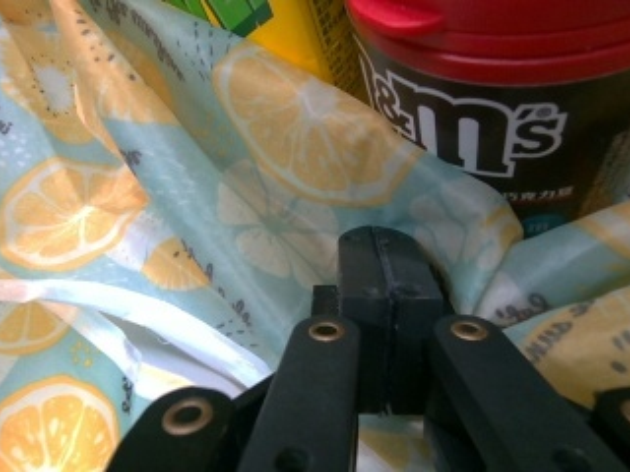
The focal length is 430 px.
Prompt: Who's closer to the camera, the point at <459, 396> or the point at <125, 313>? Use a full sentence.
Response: Depth-wise, of the point at <459, 396> and the point at <125, 313>, the nearer is the point at <459, 396>.

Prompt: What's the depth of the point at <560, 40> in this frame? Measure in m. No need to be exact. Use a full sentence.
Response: From the viewpoint of this photo, the point at <560, 40> is 0.06 m away.

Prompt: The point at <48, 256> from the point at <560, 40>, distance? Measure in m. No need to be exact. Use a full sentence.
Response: The distance from the point at <48, 256> to the point at <560, 40> is 0.13 m.

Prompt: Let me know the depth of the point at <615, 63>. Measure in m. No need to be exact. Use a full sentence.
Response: Looking through the camera, the point at <615, 63> is about 0.06 m away.

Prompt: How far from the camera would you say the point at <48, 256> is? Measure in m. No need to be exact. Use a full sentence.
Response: From where the picture was taken, the point at <48, 256> is about 0.13 m away.

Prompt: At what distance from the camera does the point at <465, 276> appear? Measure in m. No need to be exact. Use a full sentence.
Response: From where the picture was taken, the point at <465, 276> is about 0.09 m away.

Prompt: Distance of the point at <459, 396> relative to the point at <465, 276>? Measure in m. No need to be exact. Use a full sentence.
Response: The real-world distance between the point at <465, 276> and the point at <459, 396> is approximately 0.03 m.

